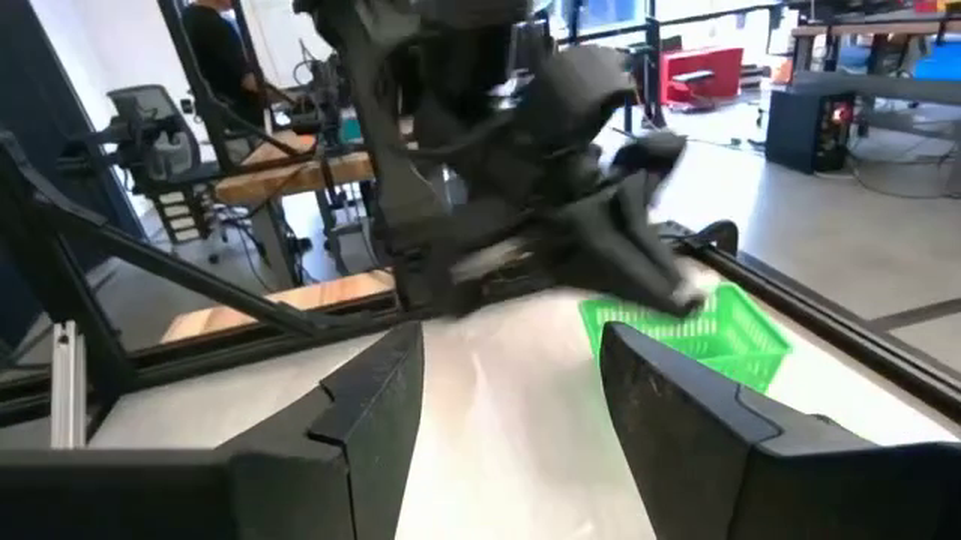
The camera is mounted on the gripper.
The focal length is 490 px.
- If the gripper were to line up with the green basket @ 729,336, would it shift left or right?
= right
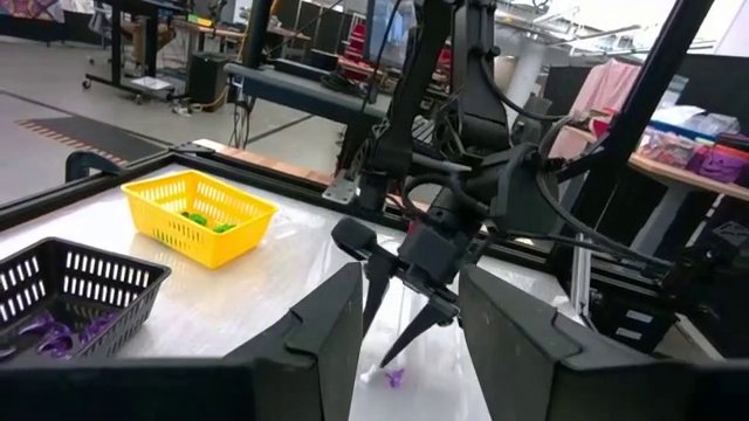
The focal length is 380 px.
- If the gripper were to line up with the black basket @ 82,282, would it shift left or right?
= left
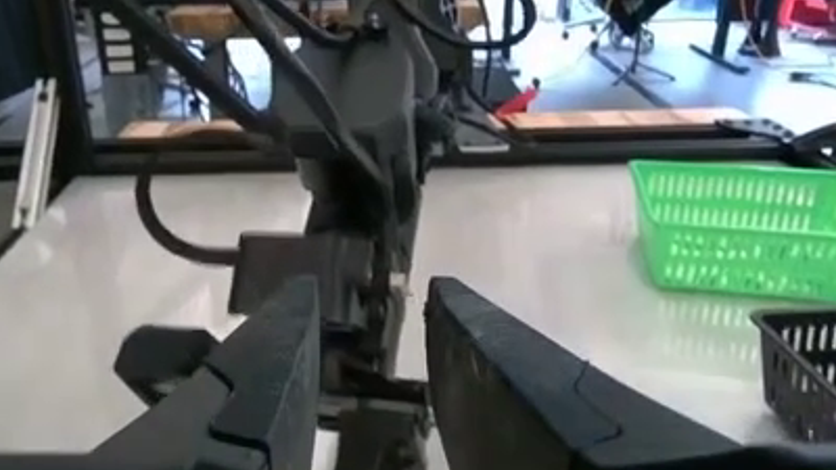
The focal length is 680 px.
- If the gripper were to line up with the green basket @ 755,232, would it shift left or right?
= right
